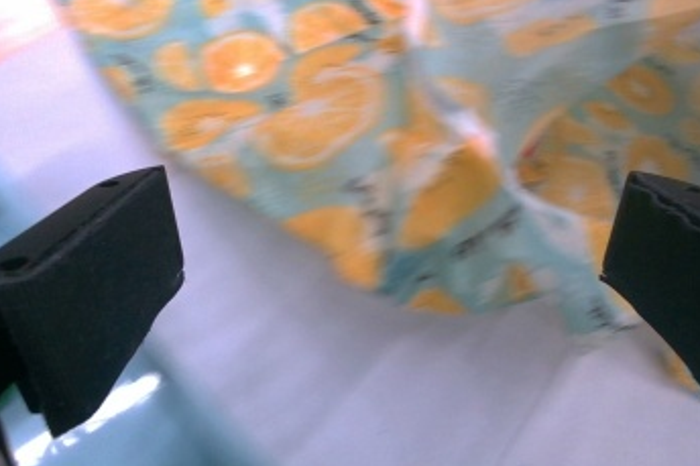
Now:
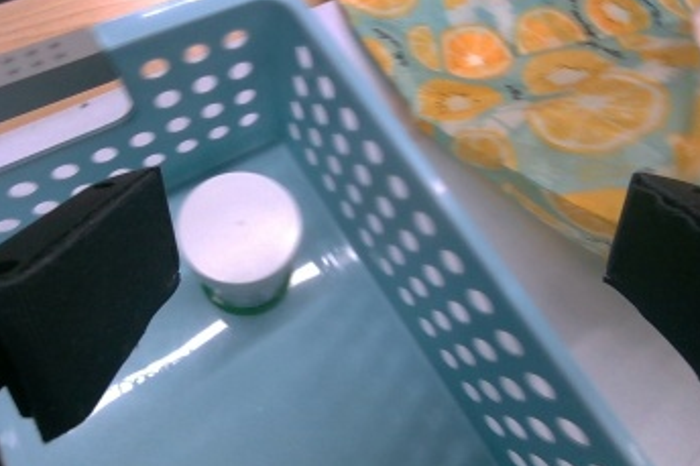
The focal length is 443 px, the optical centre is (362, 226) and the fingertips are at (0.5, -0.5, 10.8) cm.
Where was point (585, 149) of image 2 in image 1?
[304, 164]
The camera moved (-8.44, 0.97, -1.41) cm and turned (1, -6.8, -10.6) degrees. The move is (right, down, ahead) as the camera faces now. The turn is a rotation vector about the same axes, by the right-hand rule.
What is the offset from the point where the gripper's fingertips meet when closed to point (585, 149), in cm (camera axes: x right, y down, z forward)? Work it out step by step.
In image 1: (304, 164)
Lens distortion: small
Without the rotation = (304, 164) rotated by (-1, 6.8, 10.6) degrees = (368, 168)
Shift in x = 368 − 585 = -217 px
Pixels from centre = 368 − 362 = 6 px
Depth = (focal length × move right − pixels from centre × move ahead) ÷ shift = (443 × (-8.44) − 6 × (-1.41)) ÷ (-217) = (-3738.92 − (-8.46)) ÷ (-217) = -3730.46 ÷ (-217) = 17.2 cm
Right of the camera = (x − centre x) × depth ÷ focal length = (585 − 362) × 17.2 ÷ 443 = 8.7 cm
Down from the camera = (y − centre y) × depth ÷ focal length = (149 − 226) × 17.2 ÷ 443 = -3.0 cm
Offset = (right, down, depth) − fingertips = (8.7, -3.0, 17.2) − (0.5, -0.5, 10.8) = (8.2, -2.5, 6.4) cm
Would the fingertips close on that exact spot? no
